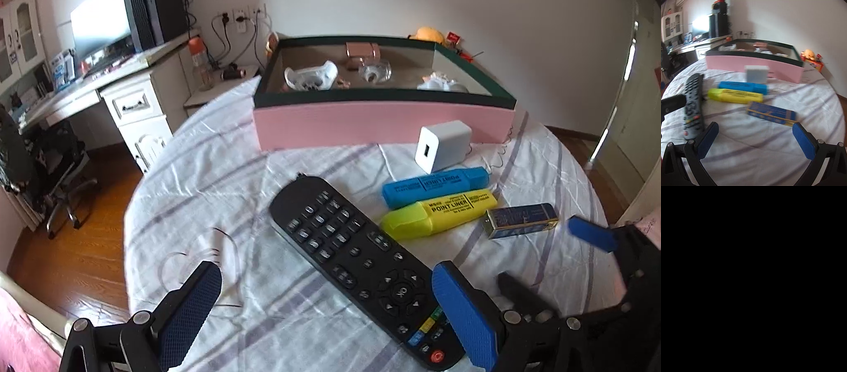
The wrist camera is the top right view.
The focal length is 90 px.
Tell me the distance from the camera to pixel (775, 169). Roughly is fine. Around 7 cm
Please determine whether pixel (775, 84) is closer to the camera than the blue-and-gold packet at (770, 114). Nope
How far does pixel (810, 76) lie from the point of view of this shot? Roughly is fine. Around 24 cm
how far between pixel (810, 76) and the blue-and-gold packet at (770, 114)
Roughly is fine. Around 21 cm
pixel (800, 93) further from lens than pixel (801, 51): Nope
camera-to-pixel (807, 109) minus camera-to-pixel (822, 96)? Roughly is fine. Around -3 cm
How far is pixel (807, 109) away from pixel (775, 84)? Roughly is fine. Around 9 cm
